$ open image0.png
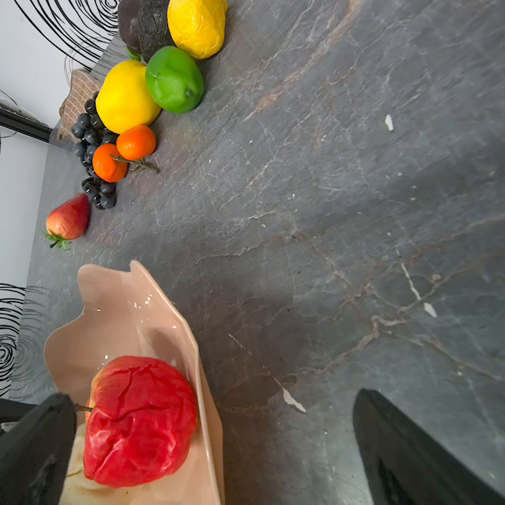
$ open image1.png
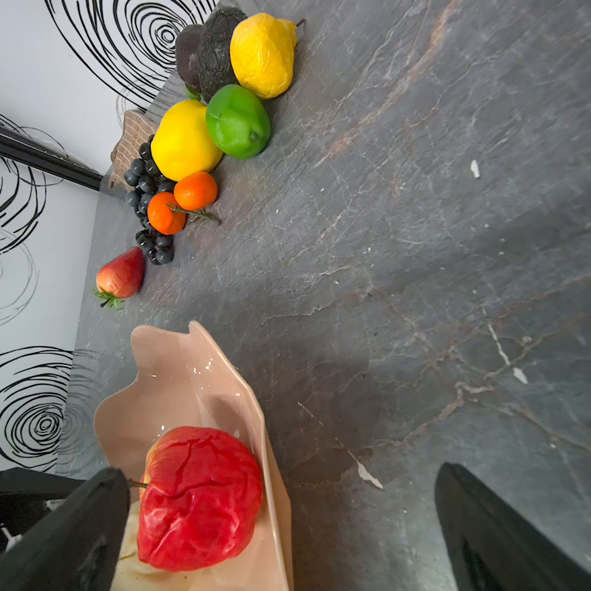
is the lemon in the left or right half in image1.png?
Left
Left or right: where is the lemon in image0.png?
Left
